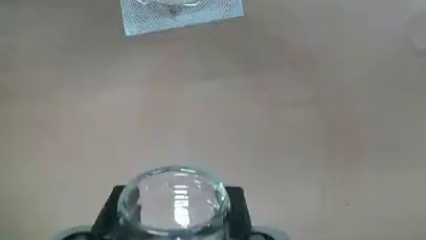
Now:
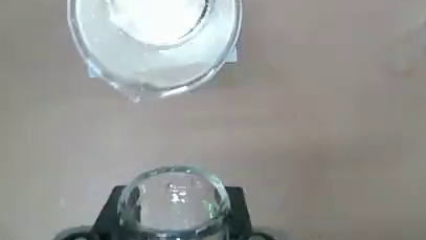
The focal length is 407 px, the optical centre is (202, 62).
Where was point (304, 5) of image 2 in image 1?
out of view
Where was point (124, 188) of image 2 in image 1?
on the gripper
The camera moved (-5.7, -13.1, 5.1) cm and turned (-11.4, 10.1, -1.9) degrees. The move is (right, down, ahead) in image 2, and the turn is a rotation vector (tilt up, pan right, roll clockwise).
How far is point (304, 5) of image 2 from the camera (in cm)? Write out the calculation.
Match in image 1: out of view, so can't triangulate
Depth ≈ 47.3 cm
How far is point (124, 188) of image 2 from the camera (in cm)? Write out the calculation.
Match in image 1: it moves with the camera, so can't triangulate
Depth ≈ 14.1 cm
